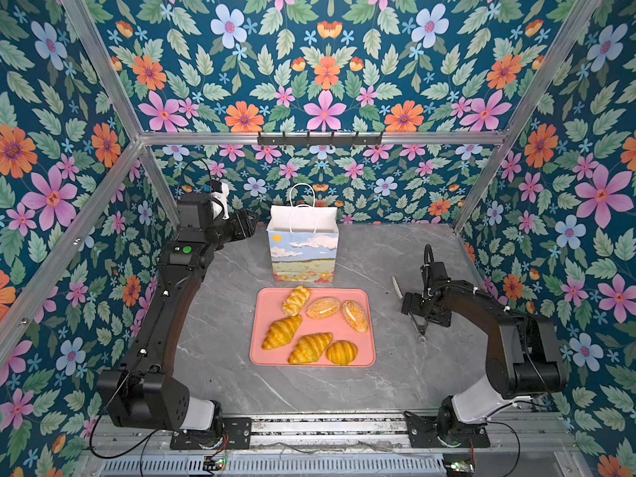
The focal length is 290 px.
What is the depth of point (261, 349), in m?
0.897
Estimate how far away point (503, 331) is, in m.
0.478
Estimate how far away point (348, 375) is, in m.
0.861
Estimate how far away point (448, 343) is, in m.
0.912
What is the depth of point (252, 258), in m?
1.134
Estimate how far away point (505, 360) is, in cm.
46.8
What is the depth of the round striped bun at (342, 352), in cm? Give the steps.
Edges: (328, 345), (355, 359)
Real size ≈ 8.9 cm
Apparent size = √((355 - 328)² + (359 - 345)²) = 30 px
Depth = focal length × real size / apparent size = 290 × 8.9 / 30 = 86.0 cm
